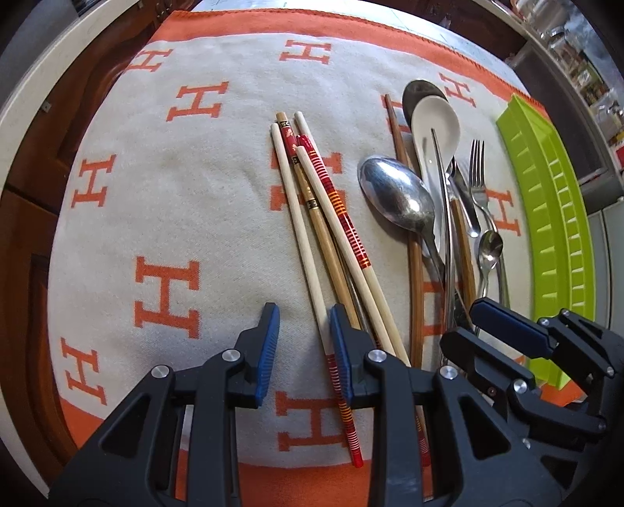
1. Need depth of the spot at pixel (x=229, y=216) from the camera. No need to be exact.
Roughly 13 cm from the viewpoint.
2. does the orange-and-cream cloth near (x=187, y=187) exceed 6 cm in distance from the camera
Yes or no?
yes
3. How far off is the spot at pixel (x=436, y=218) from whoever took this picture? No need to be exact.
The camera is 13 cm from the spot at pixel (x=436, y=218).
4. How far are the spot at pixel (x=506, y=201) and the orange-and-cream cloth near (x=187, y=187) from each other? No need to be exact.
Around 25 cm, point to point.
